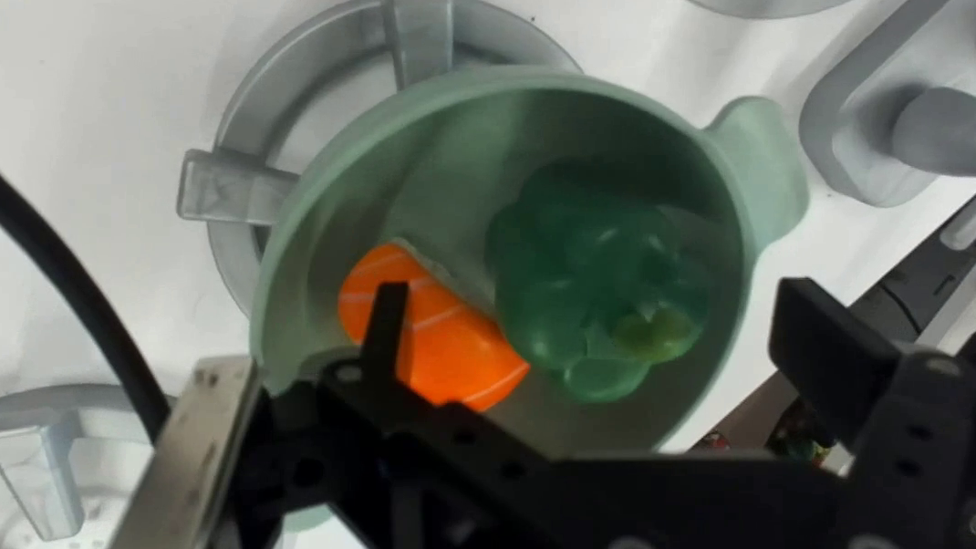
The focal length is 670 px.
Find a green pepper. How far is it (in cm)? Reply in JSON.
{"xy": [586, 263], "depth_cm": 15.0}
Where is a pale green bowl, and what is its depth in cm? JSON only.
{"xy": [485, 80], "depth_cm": 12.8}
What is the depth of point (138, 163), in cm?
19.1
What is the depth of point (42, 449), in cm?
19.5
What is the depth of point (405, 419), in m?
0.097
